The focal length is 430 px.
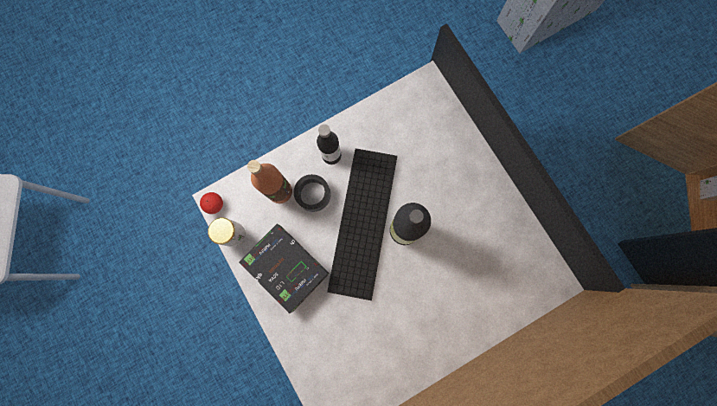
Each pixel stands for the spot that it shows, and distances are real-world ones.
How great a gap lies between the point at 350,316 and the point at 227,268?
1089 mm

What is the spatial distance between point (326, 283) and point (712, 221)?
203.7 centimetres

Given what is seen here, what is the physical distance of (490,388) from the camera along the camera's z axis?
0.942 meters

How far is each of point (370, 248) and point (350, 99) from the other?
47.96 inches

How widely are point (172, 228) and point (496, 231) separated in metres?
1.611

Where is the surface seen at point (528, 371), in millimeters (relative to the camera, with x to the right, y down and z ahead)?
(365, 362, 912)

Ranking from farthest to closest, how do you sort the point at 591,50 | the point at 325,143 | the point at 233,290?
1. the point at 591,50
2. the point at 233,290
3. the point at 325,143

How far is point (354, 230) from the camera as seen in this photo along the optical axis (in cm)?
124.4

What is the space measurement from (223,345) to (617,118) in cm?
228.7

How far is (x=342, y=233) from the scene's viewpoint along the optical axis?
4.081 ft

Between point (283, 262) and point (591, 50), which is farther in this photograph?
point (591, 50)

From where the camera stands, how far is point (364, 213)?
1255mm

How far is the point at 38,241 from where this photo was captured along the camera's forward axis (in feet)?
7.059

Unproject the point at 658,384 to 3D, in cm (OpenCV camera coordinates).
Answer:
(140.4, 85.0, 198.6)

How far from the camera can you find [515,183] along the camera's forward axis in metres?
1.268

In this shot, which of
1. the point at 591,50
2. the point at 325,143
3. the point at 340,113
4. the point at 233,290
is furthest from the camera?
the point at 591,50

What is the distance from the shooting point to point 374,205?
4.119 feet

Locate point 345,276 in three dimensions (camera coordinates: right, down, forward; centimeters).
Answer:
(-3.7, 21.1, 122.3)

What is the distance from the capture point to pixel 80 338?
2069mm

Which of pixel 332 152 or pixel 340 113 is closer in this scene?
pixel 332 152

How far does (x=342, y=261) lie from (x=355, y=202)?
17.8cm

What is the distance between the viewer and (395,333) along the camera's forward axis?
1.211 metres
